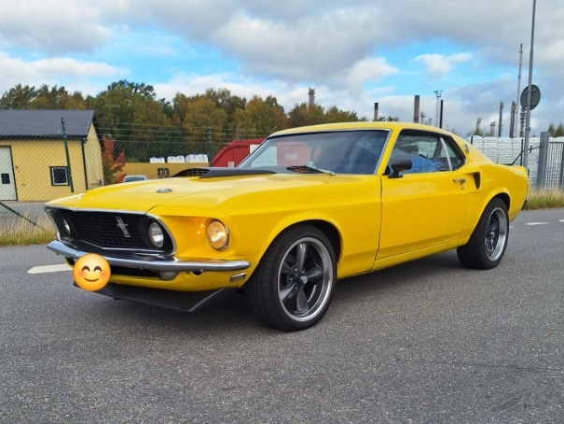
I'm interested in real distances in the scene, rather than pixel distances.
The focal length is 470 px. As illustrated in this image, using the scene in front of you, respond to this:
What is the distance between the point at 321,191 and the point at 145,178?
1736mm

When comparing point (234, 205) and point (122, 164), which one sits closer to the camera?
point (234, 205)

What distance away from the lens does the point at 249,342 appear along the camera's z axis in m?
2.76

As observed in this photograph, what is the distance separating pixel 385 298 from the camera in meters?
3.66

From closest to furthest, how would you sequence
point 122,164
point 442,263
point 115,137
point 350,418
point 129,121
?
1. point 350,418
2. point 442,263
3. point 122,164
4. point 115,137
5. point 129,121

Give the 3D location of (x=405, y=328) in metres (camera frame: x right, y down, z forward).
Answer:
(0.80, 0.75, 2.99)

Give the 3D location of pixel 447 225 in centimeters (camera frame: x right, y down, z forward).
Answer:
(141, 12, 394)

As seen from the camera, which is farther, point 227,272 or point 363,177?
point 363,177

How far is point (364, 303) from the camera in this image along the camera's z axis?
3.53m

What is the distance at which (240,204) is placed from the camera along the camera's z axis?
260cm

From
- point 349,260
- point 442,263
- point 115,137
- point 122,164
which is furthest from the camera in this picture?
point 115,137

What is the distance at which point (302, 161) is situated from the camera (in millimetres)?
3798

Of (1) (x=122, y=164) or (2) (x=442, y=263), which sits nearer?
(2) (x=442, y=263)

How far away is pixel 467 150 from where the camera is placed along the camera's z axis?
4.53 meters

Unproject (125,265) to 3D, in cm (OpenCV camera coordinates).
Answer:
(-87, 30, 261)

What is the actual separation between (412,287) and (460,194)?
92cm

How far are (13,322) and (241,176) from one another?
1.83 m

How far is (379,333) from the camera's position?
290 centimetres

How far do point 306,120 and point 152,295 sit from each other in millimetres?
55283

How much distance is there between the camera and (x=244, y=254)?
260cm

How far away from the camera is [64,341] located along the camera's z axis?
282 centimetres

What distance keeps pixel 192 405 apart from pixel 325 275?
1.30 metres

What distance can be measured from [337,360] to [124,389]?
108 centimetres
